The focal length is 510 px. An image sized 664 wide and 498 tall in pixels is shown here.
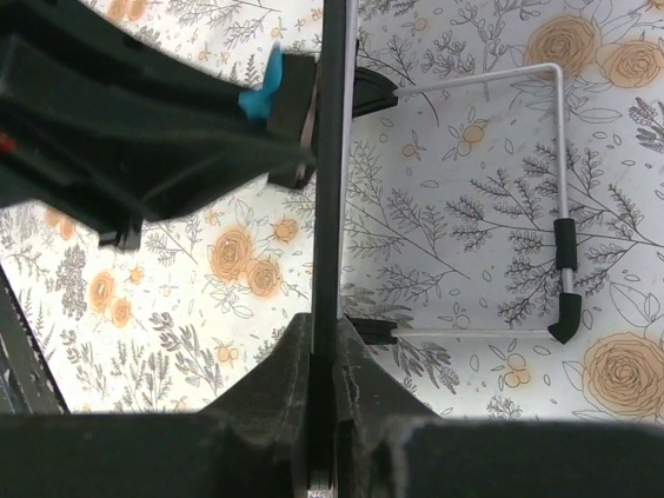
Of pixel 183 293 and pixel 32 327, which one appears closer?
pixel 183 293

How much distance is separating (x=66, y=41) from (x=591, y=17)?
26.4cm

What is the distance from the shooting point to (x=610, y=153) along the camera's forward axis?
10.44 inches

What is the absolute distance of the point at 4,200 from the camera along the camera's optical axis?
0.216 m

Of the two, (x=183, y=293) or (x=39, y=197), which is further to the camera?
(x=183, y=293)

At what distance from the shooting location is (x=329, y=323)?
0.114 metres

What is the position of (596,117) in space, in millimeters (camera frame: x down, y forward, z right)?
(-69, 273, 139)

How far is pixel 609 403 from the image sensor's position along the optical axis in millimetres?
241

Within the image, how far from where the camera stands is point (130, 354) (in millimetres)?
442

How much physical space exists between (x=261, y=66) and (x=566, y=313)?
0.993 ft

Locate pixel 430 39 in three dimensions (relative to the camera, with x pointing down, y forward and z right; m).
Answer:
(-0.137, 0.339, 0.064)

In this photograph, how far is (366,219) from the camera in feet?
1.105

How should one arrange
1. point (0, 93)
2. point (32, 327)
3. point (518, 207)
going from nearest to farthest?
1. point (0, 93)
2. point (518, 207)
3. point (32, 327)

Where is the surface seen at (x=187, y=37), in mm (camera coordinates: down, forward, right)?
(-200, 487, -137)

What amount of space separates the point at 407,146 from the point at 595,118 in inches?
4.24

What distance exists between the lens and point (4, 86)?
158 mm

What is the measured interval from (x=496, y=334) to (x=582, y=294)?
47 millimetres

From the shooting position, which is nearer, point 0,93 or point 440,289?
point 0,93

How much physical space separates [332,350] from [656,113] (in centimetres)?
23.6

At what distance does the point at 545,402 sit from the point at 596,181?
0.116m

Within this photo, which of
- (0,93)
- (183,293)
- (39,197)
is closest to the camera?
(0,93)

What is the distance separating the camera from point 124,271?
47.0cm

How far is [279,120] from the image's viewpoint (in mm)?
213
